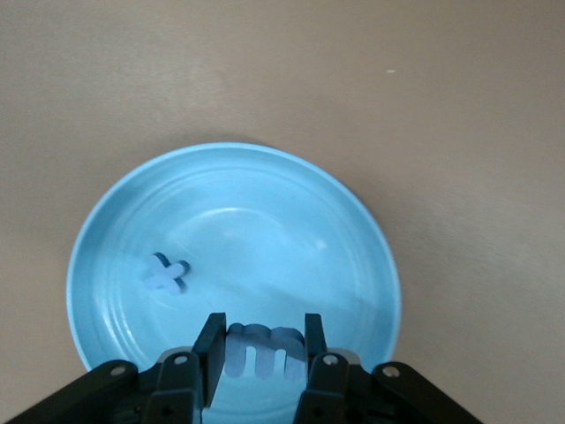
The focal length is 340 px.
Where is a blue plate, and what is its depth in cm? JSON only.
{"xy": [279, 245], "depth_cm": 21.7}
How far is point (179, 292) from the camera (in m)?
0.221
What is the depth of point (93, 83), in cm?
20.4
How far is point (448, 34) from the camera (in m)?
0.200
